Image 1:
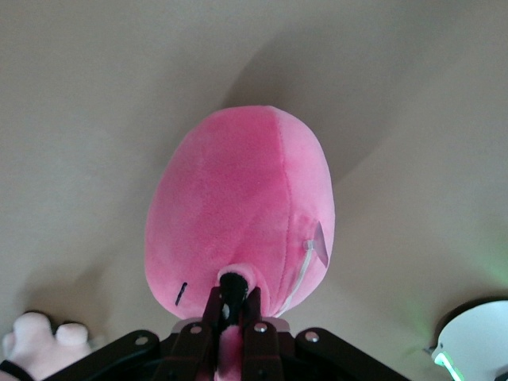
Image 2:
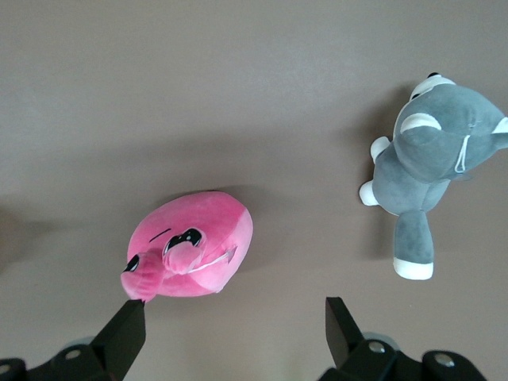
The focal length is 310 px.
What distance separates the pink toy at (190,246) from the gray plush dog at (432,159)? 29.3 cm
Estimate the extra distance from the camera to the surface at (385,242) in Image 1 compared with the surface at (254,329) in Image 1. 28.3 cm
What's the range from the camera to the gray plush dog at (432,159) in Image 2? 35.5 cm
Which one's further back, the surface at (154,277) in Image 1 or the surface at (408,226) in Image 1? The surface at (408,226) in Image 1
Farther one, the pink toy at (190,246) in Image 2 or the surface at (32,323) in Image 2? The surface at (32,323) in Image 2
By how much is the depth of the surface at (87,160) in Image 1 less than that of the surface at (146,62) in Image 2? 12.9 cm
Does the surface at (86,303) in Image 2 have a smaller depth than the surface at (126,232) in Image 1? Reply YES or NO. NO
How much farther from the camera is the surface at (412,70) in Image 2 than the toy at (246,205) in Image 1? 29.2 cm
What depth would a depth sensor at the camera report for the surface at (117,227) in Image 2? 52.0 cm
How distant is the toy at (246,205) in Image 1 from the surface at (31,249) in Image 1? 35.5 cm
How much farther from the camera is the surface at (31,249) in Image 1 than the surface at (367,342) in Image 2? 26.8 cm
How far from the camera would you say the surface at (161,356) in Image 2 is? 59.2 cm
